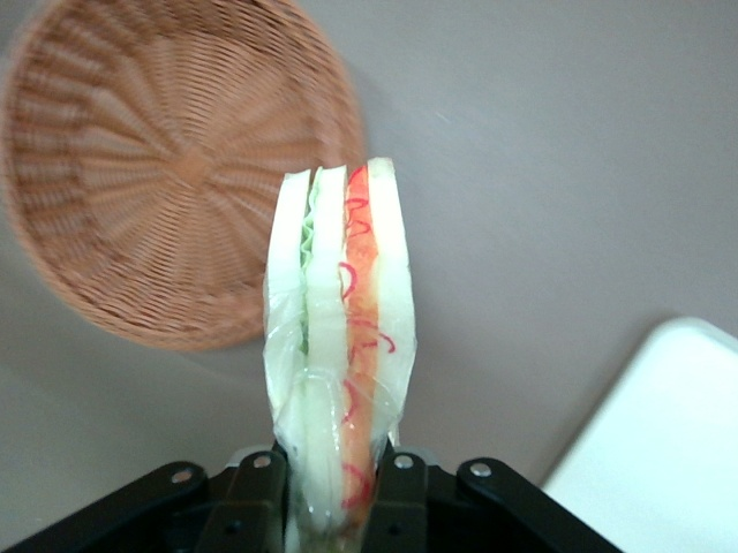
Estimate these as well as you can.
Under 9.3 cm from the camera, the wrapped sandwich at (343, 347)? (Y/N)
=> N
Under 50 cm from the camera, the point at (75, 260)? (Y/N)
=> Y
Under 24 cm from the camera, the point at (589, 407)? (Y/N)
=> N
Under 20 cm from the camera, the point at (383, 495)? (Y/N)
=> Y
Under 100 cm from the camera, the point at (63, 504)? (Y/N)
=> Y
